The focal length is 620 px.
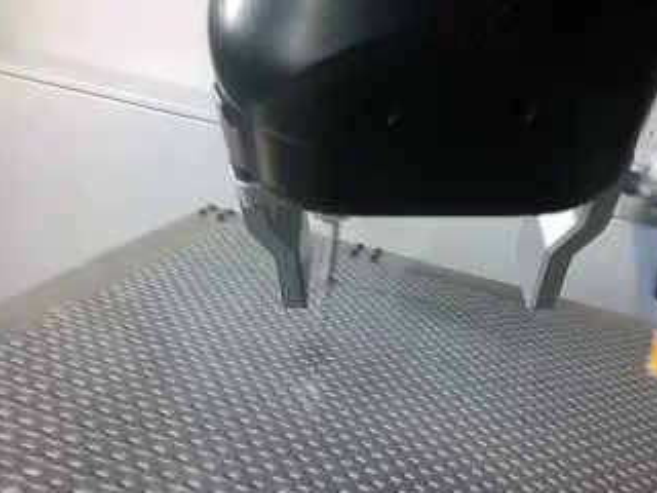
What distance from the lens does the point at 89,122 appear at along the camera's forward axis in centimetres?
158.6

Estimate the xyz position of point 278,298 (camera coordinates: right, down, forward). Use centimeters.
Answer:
(-5.9, 6.2, 73.5)

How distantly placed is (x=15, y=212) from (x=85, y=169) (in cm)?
27.8

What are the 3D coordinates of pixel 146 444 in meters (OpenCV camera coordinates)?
(-0.135, 0.148, 0.473)

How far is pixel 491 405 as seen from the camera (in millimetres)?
588

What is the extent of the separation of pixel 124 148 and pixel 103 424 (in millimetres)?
1198

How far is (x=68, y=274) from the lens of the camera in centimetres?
70.8

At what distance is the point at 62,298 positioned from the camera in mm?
658

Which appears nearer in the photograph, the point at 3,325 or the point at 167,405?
the point at 167,405

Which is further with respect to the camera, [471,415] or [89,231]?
[89,231]

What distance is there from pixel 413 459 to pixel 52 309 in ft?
1.25

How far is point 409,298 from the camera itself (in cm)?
79.0

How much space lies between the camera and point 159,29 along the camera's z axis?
1715mm

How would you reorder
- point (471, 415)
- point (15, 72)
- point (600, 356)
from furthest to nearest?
point (15, 72) > point (600, 356) > point (471, 415)

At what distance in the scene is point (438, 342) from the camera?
69.2cm

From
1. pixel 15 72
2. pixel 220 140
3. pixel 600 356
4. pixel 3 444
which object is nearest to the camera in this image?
pixel 3 444

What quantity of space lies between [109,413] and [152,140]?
1139mm

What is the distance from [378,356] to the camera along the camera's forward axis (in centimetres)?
64.4

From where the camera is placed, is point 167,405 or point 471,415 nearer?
point 167,405

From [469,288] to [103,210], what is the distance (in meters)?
1.13

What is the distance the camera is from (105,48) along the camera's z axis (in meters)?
1.78

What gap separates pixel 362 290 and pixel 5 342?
15.57 inches

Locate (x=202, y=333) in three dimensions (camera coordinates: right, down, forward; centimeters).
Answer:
(-12.6, 8.8, 63.2)
